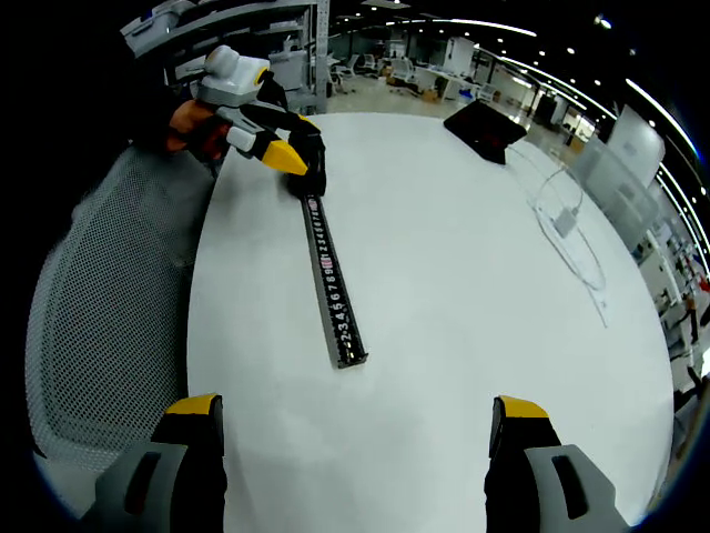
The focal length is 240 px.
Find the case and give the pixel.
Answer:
(310, 177)

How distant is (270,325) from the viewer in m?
0.206

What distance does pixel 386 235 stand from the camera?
0.275 m

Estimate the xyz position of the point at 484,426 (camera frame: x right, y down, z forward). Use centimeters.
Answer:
(11.8, 13.4, 16.2)

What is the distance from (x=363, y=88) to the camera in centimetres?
282.6

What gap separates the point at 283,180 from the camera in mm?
333

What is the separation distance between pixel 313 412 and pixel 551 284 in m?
0.351

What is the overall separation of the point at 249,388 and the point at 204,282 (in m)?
0.131

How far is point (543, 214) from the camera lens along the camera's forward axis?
351mm

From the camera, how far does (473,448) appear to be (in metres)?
0.152

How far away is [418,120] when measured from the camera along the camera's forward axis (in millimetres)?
543

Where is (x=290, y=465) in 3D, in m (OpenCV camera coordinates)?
(-0.052, 0.146, 0.139)

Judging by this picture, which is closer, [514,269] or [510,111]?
[514,269]

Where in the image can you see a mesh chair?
[100,333]

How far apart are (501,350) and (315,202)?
284 millimetres

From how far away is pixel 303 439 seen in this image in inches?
6.06

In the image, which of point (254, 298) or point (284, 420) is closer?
point (284, 420)

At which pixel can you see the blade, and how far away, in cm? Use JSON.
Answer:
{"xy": [330, 283], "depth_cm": 22.2}

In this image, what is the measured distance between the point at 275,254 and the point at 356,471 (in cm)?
23.0

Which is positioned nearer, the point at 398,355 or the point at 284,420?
the point at 284,420
